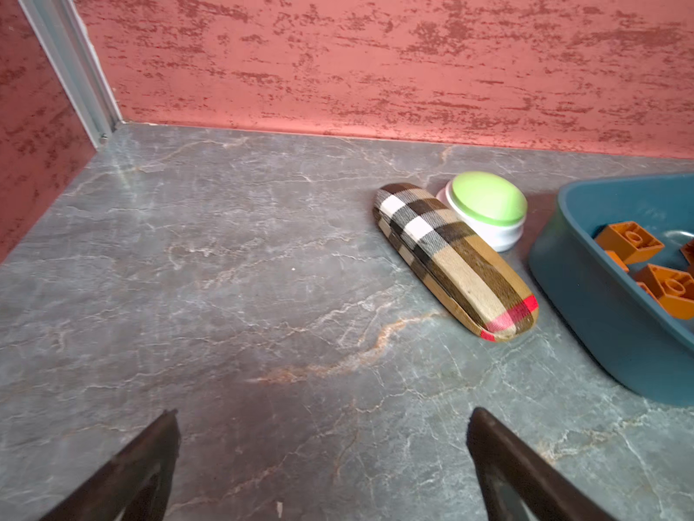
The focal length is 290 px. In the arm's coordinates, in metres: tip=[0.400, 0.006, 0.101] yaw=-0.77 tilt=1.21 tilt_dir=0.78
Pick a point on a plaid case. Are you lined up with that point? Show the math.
Plaid case: at (463, 272)
Where the gripper would land if lowered vertically: (311, 478)
Gap right in the picture ≈ 0.109 m
Gap up in the picture ≈ 0.111 m
Picture right, in the arm's axes = (cos(yaw), sin(yaw)) = (cos(-0.77), sin(-0.77)) = (0.718, -0.696)
Picture up, in the arm's axes = (-sin(yaw), cos(yaw)) = (0.696, 0.718)
Move = gap right × picture right + gap up × picture up = 0.109 × (0.718, -0.696) + 0.111 × (0.696, 0.718) = (0.156, 0.004) m
Goal = tip + move = (0.400, 0.006) + (0.156, 0.004) = (0.556, 0.010) m
Length of the move = √(0.156² + 0.004²) = 0.156 m
Lined up (within 0.02 m)? 0.156 ≥ 0.02, so no
